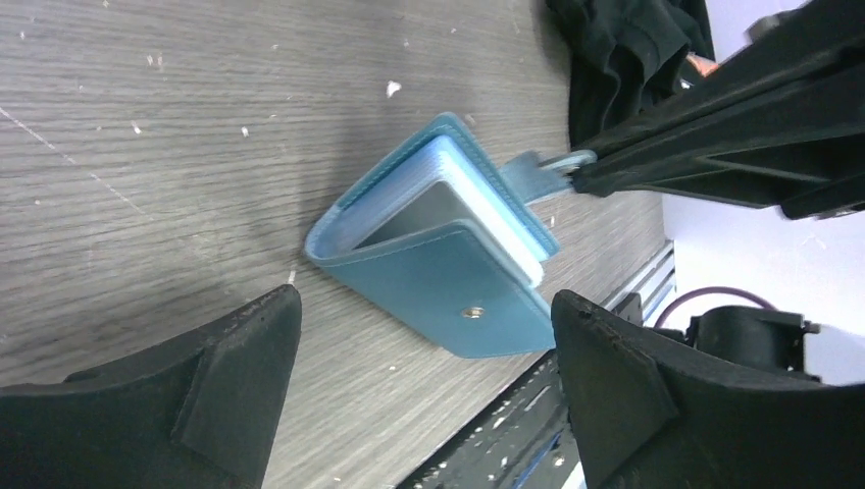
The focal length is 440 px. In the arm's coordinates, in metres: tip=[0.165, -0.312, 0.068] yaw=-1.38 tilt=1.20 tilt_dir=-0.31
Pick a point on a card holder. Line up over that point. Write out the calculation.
Card holder: at (437, 274)
Spot straight below the gripper: (324, 297)
Error right in the picture ≈ 0.011 m
Error up in the picture ≈ 0.009 m
Picture right, in the arm's axes = (cos(yaw), sin(yaw)) = (cos(-1.38), sin(-1.38)) = (0.190, -0.982)
Picture up, in the arm's axes = (-sin(yaw), cos(yaw)) = (0.982, 0.190)
Move = error right * picture right + error up * picture up = 0.011 * (0.190, -0.982) + 0.009 * (0.982, 0.190) = (0.011, -0.009) m
New position = tip + move = (0.165, -0.312) + (0.011, -0.009) = (0.176, -0.321) m
Distance to move = sqrt(0.011^2 + (-0.009)^2) = 0.014 m
Lined up to begin with (within 0.02 m)? 0.014 < 0.02, so yes
